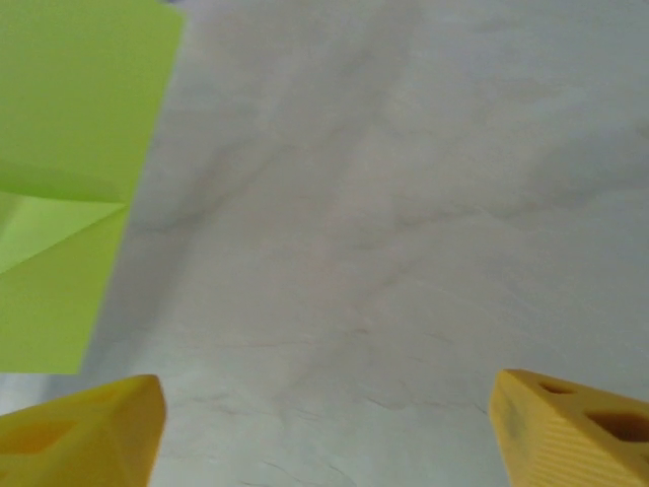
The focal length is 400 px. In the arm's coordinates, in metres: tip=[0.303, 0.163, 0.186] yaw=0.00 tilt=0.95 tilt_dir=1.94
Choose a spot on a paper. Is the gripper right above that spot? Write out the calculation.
Paper: at (86, 66)
Going straight down, the gripper lands at: (459, 404)
Gap right in the image ≈ -0.109 m
Gap up in the image ≈ 0.141 m
Image right, in the arm's axes = (cos(yaw), sin(yaw)) = (cos(0.00), sin(0.00)) = (1.000, 0.000)
Image up, in the arm's axes = (-sin(yaw), cos(yaw)) = (0.000, 1.000)
Move = gap right * image right + gap up * image up = -0.109 * (1.000, 0.000) + 0.141 * (0.000, 1.000) = (-0.109, 0.141) m
New position = tip + move = (0.303, 0.163) + (-0.109, 0.141) = (0.194, 0.304) m
Distance to move = sqrt((-0.109)^2 + 0.141^2) = 0.178 m
Lined up (within 0.02 m)? 0.178 >= 0.02, so no
